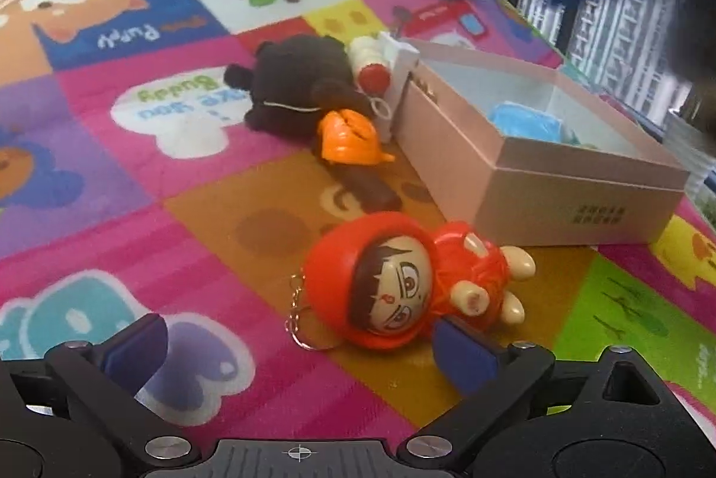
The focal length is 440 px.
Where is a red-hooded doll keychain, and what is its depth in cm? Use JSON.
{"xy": [380, 279], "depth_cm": 15.0}
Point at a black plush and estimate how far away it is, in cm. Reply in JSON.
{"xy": [301, 77], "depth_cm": 27.8}
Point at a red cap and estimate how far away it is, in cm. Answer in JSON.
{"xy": [331, 263], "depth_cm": 15.7}
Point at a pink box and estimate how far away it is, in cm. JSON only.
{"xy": [522, 190], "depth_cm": 21.0}
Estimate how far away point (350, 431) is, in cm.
13.7
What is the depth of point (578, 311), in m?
0.194
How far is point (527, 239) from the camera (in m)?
0.231
